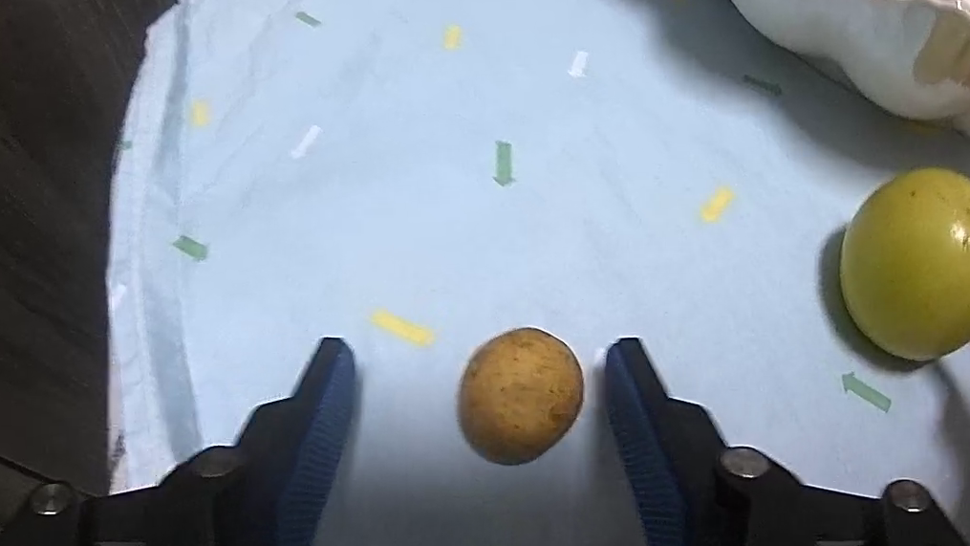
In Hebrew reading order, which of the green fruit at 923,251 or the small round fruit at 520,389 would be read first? the green fruit
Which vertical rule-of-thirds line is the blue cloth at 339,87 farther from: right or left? right
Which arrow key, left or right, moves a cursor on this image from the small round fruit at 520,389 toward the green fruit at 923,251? right
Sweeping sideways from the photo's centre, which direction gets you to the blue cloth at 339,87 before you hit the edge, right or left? left
